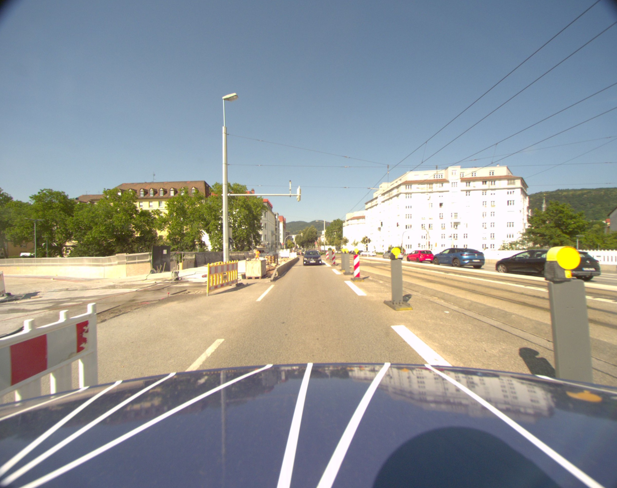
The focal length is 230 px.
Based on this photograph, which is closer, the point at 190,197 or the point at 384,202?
the point at 190,197

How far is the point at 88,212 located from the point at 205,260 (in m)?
41.4

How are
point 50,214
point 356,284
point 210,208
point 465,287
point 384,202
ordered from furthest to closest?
1. point 384,202
2. point 50,214
3. point 210,208
4. point 356,284
5. point 465,287

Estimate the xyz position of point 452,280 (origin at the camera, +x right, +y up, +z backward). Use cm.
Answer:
(633, -162, -997)

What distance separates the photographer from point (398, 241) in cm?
6599

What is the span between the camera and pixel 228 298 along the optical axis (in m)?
7.96

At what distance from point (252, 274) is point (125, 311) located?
18.3 feet

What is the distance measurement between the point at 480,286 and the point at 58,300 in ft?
54.3

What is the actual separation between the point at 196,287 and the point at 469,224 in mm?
69366

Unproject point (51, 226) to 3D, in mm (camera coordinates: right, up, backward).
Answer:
(-61361, 4131, -55289)

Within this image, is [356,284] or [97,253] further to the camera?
[97,253]

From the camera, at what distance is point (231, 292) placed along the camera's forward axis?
30.2 ft

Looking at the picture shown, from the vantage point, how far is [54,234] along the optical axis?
5101cm

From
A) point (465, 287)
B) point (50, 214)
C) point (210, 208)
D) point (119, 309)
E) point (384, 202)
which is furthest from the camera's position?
point (384, 202)

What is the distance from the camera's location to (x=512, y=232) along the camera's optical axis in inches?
2310

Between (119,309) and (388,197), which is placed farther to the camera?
(388,197)

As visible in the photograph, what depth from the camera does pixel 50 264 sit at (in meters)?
21.9

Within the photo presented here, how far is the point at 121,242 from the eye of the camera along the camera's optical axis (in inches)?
1924

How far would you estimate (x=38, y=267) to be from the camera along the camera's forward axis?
73.2 ft

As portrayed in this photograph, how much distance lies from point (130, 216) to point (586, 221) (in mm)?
90957

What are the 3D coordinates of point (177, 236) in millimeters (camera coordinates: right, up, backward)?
(-29822, 1658, -52459)

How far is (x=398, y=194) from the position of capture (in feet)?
215

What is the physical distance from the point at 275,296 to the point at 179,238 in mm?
47546
